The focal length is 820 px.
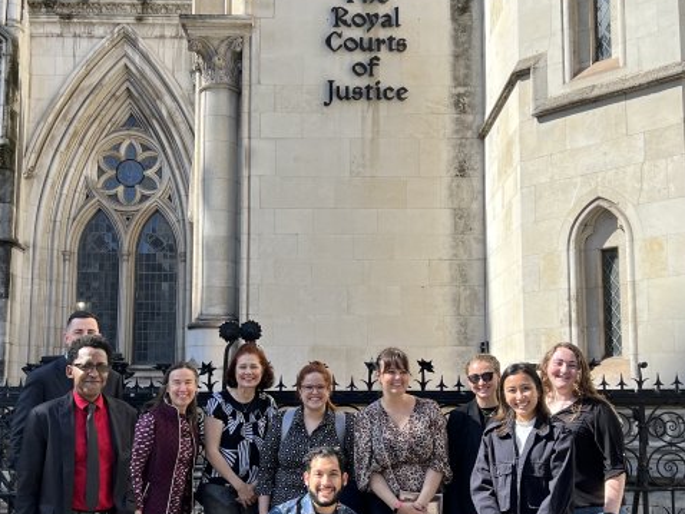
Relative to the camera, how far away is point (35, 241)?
45.5ft

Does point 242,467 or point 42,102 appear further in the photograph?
point 42,102

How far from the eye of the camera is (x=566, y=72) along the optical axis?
835 cm

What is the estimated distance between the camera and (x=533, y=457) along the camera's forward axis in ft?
12.4

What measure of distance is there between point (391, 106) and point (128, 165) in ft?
18.6

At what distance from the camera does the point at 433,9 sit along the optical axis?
11.4m

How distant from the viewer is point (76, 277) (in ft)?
47.1

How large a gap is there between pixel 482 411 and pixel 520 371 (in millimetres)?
734

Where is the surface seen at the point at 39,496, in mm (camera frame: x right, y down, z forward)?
(-1416, 1117, 3743)

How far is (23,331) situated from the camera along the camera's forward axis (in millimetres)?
13498

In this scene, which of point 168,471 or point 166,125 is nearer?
point 168,471

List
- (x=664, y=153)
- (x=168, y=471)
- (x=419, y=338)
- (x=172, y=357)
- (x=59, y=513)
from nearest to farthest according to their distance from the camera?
1. (x=59, y=513)
2. (x=168, y=471)
3. (x=664, y=153)
4. (x=419, y=338)
5. (x=172, y=357)

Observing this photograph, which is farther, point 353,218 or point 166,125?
point 166,125

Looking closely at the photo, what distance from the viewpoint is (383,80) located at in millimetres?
11114

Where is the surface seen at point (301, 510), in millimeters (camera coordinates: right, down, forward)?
(-192, 1191, 3763)

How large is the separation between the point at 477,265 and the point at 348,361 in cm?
212

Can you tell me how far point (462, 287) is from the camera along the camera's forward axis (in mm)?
10683

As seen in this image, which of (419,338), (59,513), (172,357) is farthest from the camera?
(172,357)

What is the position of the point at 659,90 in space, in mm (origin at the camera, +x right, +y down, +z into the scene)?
(2892, -1505, 7589)

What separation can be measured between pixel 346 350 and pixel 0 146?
707 centimetres

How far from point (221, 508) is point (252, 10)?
8.00 metres

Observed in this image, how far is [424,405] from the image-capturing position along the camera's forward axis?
14.8ft

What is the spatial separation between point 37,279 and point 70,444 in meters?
10.8
